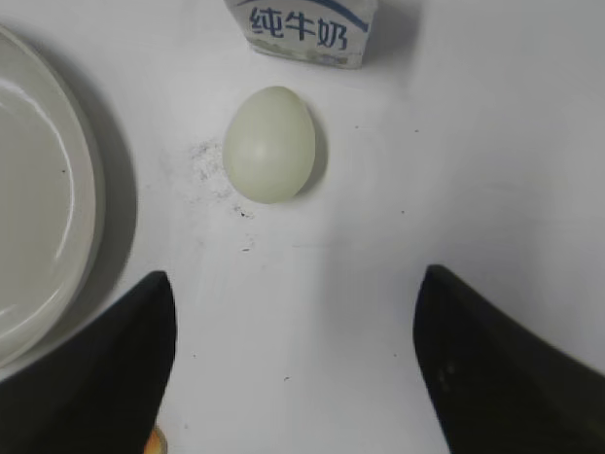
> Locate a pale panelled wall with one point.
No pale panelled wall in this image
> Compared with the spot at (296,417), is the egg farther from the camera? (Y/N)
N
